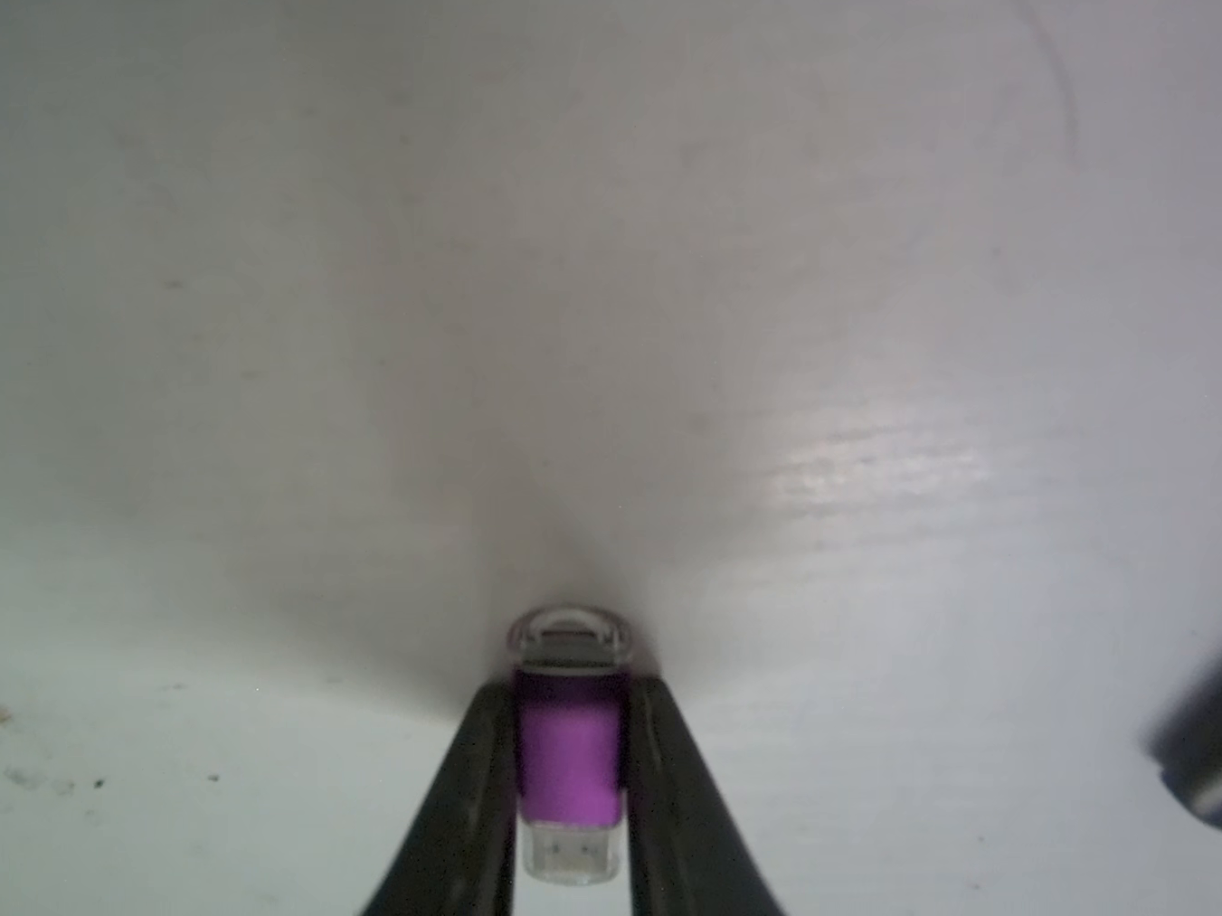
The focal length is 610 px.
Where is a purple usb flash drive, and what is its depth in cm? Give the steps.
Location: (566, 642)
Endpoints: (518, 743), (621, 747)
Apparent size = √((621 - 518)² + (747 - 743)²) = 103 px
True size ≈ 1.4 cm
Depth = focal length × true size / apparent size = 610 × 1.4 / 103 = 8.3 cm
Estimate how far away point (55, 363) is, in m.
0.067
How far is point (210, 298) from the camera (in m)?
0.063
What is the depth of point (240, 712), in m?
0.090
